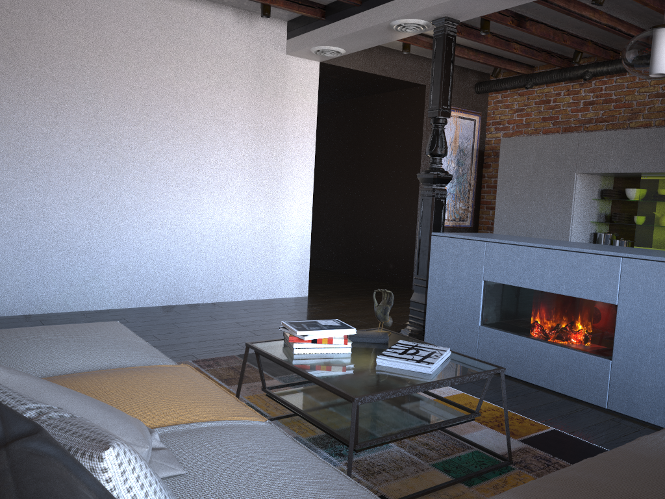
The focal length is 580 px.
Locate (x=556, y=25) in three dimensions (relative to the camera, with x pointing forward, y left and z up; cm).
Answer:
(527, -205, 209)

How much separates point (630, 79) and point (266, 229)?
4.02 m

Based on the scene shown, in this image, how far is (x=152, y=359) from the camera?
2319mm

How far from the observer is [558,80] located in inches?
248

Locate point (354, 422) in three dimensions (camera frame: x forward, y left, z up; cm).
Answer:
(184, -7, -54)

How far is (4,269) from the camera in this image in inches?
174

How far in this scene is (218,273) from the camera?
17.9ft

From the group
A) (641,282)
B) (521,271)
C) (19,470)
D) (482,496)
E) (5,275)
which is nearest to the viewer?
(19,470)

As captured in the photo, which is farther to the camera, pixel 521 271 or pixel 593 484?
pixel 521 271

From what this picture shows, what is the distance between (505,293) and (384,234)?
3837mm

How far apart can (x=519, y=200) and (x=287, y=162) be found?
2.52m

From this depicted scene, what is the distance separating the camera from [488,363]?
233 cm

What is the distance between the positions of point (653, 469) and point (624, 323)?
1632 mm

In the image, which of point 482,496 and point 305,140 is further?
point 305,140

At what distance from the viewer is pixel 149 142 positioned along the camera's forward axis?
16.3 feet

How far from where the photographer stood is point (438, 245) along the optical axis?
401 centimetres

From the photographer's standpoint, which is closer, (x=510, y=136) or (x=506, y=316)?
(x=506, y=316)

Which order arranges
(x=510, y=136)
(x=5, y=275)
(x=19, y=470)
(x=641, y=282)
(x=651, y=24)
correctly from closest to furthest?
(x=19, y=470) → (x=641, y=282) → (x=5, y=275) → (x=651, y=24) → (x=510, y=136)

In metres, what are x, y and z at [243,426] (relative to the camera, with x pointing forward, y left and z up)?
(1.63, 0.25, -0.49)

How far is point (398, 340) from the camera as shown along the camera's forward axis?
8.67 feet

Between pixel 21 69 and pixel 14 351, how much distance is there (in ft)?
9.85

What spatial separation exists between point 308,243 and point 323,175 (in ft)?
8.77

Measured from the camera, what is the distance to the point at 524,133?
6952 mm
